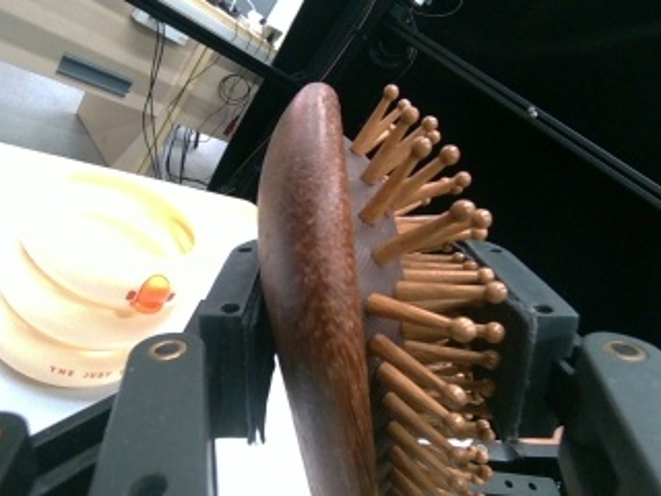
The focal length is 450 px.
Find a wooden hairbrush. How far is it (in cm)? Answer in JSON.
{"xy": [370, 292], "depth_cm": 8.6}
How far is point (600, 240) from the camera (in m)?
1.042
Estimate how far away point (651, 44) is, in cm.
101.3
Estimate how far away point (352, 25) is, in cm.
135.0
